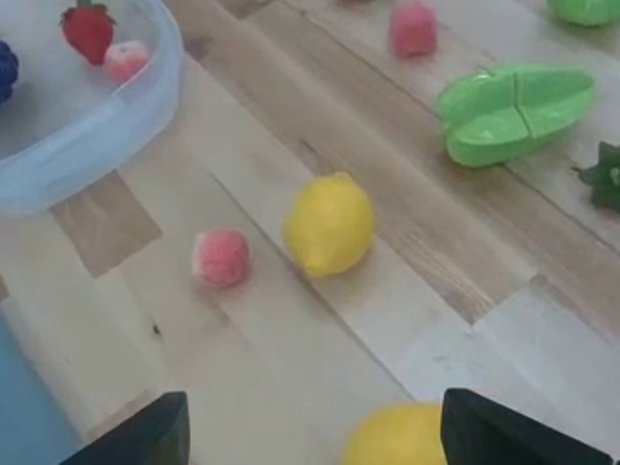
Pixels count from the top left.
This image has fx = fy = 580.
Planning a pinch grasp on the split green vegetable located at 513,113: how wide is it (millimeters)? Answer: around 44mm
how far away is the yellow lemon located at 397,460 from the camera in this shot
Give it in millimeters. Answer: around 212mm
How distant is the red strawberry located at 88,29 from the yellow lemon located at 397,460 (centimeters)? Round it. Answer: around 33cm
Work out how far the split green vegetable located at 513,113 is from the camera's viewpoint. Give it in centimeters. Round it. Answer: around 28cm
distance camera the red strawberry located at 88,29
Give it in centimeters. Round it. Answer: around 37cm
